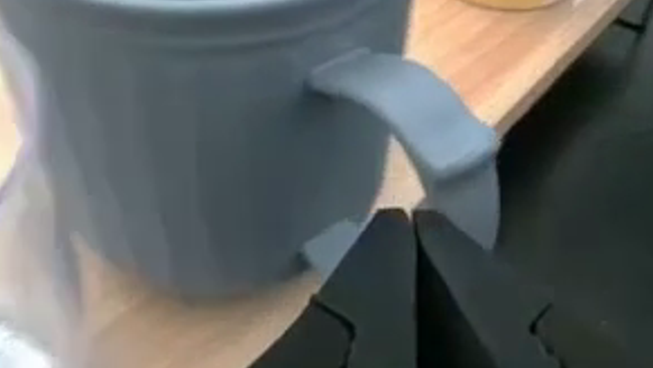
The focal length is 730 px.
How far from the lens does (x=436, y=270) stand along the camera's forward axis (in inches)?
3.35

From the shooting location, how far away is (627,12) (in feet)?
1.22

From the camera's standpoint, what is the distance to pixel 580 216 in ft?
0.89

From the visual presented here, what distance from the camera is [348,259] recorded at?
88mm

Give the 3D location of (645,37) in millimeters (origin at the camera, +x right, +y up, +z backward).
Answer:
(161, 74, -356)

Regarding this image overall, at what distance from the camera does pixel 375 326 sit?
0.07 metres

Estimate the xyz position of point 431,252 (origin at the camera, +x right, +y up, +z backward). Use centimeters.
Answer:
(1.3, -0.8, -8.9)

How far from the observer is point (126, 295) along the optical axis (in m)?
0.18

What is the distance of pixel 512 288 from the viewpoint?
0.08 m

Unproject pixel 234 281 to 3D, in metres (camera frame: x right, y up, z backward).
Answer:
(-0.021, -0.022, -0.169)

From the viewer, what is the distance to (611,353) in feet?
0.21

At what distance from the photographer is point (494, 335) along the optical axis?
0.225 feet
